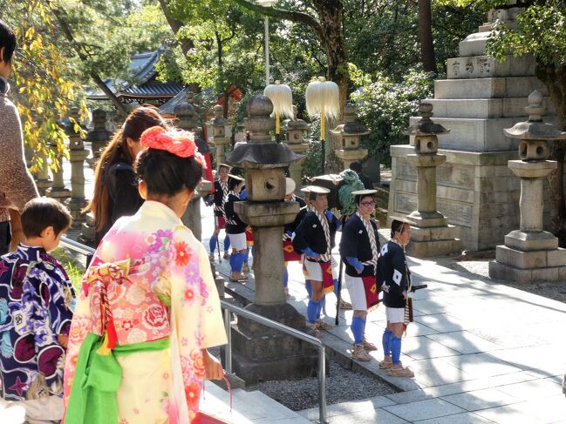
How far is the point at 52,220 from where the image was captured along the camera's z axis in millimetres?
3786

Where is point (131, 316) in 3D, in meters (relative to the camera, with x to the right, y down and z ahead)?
(-0.59, 0.41, 3.07)

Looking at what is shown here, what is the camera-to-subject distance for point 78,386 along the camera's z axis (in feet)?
10.2

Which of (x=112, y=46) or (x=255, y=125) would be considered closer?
(x=255, y=125)

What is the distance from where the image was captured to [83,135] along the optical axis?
11900 mm

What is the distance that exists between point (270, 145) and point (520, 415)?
3.13 metres

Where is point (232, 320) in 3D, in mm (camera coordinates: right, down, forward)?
(-500, 1078, 7778)

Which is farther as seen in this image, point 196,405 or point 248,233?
point 248,233

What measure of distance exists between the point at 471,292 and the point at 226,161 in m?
4.26

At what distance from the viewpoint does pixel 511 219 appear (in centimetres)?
1321

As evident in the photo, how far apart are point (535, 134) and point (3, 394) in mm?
8610

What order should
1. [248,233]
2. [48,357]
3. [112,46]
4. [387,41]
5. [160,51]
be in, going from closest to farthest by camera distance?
1. [48,357]
2. [248,233]
3. [112,46]
4. [387,41]
5. [160,51]

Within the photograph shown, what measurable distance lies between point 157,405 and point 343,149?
1036cm

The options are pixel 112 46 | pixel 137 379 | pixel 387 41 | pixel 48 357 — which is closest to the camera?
pixel 137 379

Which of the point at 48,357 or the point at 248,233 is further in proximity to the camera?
the point at 248,233

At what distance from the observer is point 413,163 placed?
12.9 metres

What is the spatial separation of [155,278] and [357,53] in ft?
60.7

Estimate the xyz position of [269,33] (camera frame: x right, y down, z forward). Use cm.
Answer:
(-37, -512, 2253)

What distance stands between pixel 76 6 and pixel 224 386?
451 inches

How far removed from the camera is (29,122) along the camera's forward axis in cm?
800

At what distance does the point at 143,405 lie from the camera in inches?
124

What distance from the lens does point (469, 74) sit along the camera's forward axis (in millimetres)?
13975

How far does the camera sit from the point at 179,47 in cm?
2822
